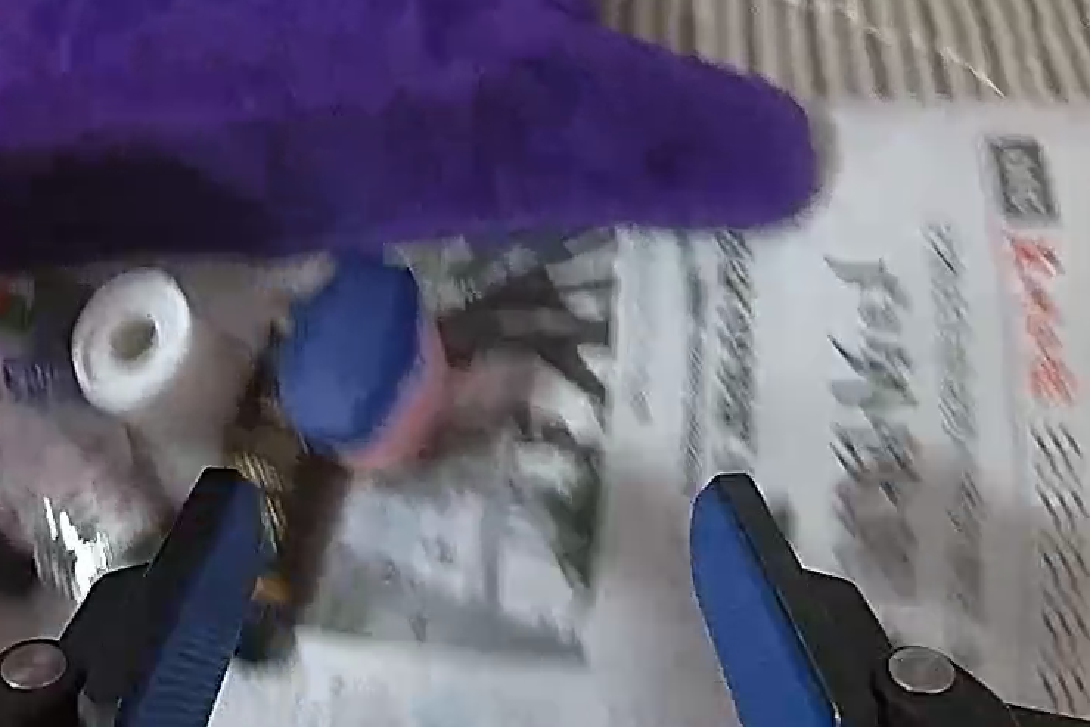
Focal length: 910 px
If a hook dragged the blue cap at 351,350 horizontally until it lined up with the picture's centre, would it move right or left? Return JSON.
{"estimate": "right"}

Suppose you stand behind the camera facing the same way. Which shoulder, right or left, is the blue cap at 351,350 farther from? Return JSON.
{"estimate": "right"}

